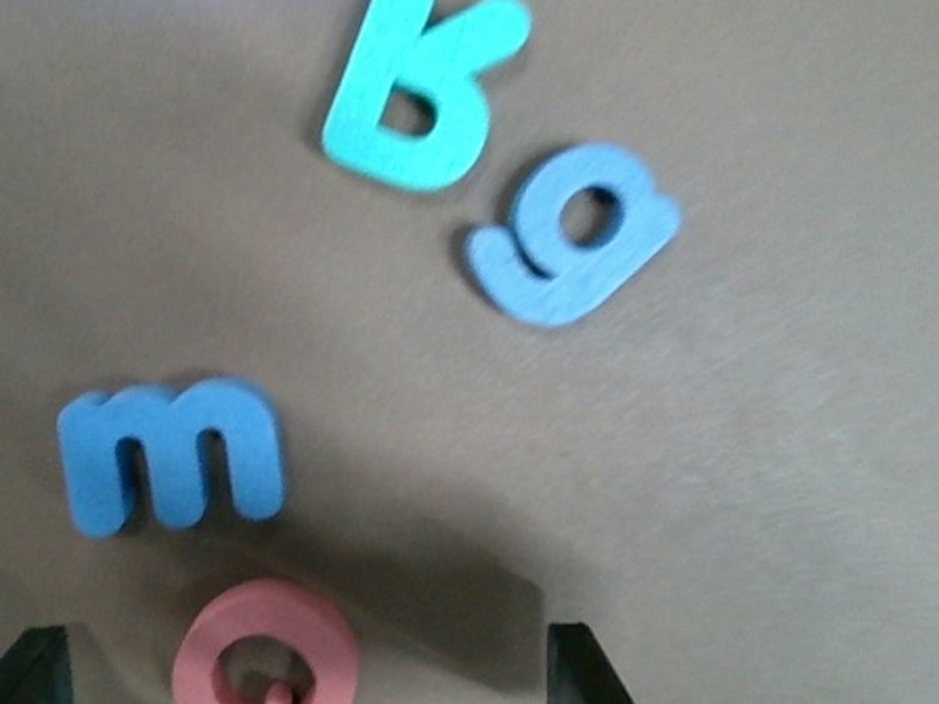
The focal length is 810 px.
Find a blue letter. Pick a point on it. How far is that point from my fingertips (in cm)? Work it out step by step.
Where the fingertips would meet: at (309, 635), depth ≈ 16.4 cm
Blue letter: at (434, 63), depth ≈ 13.1 cm
Ahead = object depth − fingertip depth = 13.1 − 16.4 = -3.3 cm
Right of the fingertips ≈ 2.2 cm
Down from the fingertips ≈ -10.5 cm
Total distance = √(ahead² + right² + down²) = √((-3.3)² + 2.2² + (-10.5)²) = 11.2 cm
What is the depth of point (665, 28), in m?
0.14
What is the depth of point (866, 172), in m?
0.14
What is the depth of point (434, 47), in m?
0.13
